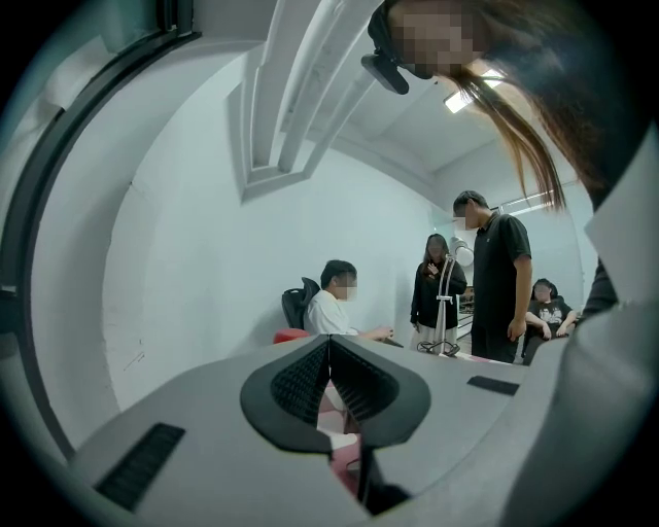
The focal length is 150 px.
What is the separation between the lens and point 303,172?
1.349 metres

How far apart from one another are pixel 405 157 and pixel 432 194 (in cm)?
92.9

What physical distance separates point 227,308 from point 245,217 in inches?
27.33

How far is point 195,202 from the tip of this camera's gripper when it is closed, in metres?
0.583

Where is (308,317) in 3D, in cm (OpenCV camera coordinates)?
(-10.4, 30.6, 79.5)

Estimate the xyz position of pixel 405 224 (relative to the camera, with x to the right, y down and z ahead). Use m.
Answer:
(1.009, -0.461, 1.885)

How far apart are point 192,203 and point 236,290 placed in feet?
2.578

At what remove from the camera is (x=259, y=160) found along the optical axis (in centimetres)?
115.6

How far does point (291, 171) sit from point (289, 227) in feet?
1.885

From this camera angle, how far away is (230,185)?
0.743m

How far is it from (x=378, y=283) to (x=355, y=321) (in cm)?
45.5

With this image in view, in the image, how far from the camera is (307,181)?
4.518ft

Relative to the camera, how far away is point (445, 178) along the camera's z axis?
2575 mm

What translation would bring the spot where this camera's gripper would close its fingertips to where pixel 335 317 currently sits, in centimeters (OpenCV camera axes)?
(3.0, 25.1, 68.3)

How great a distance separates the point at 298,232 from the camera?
1272 millimetres

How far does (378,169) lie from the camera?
6.689ft

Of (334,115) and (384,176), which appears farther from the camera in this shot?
(384,176)

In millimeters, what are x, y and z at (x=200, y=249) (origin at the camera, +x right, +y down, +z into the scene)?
(-507, -42, 517)

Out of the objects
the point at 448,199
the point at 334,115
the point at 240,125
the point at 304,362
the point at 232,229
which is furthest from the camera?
the point at 448,199

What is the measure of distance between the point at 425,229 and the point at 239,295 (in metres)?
2.489

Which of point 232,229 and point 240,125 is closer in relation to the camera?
point 240,125

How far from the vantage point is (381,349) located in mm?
83

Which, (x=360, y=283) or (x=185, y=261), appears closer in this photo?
(x=185, y=261)

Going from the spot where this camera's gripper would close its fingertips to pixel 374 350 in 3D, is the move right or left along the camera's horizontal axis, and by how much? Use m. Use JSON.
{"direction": "right", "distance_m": 0.019}

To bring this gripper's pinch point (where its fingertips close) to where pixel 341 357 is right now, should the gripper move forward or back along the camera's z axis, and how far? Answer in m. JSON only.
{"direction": "back", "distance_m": 0.020}

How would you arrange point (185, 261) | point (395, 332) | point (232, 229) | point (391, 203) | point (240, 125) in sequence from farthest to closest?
1. point (391, 203)
2. point (395, 332)
3. point (232, 229)
4. point (240, 125)
5. point (185, 261)

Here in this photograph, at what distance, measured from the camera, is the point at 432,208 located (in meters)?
2.316
